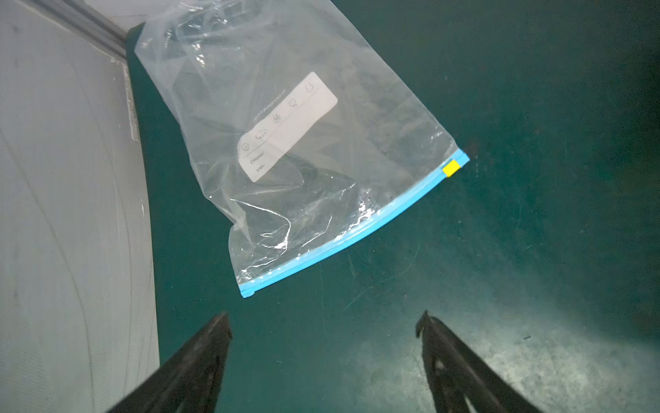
Q1. Robot, how far are your fingertips from the zip-top bag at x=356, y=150 in centimetres?
A1. 19.3

